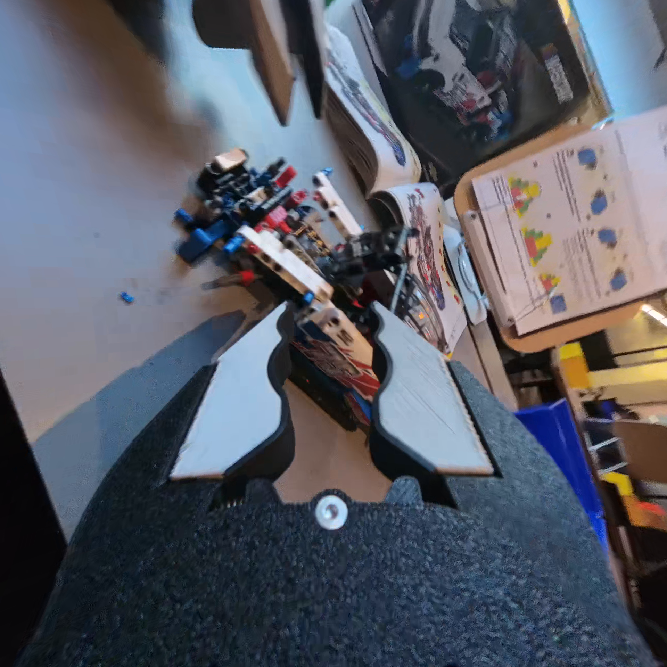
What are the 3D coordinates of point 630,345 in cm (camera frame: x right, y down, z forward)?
(492.7, 19.3, 464.0)

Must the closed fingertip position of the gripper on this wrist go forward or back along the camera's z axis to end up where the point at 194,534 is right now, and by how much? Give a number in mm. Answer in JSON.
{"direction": "back", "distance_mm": 104}

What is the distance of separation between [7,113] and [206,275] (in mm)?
99

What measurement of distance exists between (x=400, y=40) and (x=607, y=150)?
1.464 feet

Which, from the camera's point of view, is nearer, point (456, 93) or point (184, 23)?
point (184, 23)

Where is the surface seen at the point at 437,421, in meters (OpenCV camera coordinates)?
(0.028, 0.023, 0.074)

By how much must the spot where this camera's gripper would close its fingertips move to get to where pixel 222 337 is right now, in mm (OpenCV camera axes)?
(-65, 16, 12)

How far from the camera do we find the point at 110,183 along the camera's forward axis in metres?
0.14

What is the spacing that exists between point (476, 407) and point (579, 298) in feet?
1.86

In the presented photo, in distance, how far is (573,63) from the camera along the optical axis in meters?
0.42

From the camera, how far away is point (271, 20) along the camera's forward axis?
0.495 feet

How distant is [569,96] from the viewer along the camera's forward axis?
0.43 meters

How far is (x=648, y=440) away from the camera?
4.608 ft

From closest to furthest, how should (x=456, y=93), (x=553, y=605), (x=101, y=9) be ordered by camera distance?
(x=553, y=605), (x=101, y=9), (x=456, y=93)

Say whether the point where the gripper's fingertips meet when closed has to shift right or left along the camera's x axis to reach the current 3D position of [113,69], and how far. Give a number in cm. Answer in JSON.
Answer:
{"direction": "left", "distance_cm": 12.4}

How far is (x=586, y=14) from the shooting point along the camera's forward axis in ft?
15.76

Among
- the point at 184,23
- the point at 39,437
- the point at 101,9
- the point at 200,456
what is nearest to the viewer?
the point at 200,456

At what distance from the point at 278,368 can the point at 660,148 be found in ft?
2.42

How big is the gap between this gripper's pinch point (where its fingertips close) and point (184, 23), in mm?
250

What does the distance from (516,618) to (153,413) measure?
14.1cm

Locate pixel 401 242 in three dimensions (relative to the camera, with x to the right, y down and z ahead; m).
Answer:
(0.041, -0.055, 0.169)

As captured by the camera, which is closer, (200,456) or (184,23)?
(200,456)

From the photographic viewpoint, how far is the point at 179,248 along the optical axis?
0.520 ft

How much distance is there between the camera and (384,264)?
0.547 ft

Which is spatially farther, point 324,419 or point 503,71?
point 503,71

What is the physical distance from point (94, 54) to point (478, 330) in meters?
0.65

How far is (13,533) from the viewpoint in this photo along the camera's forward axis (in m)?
0.09
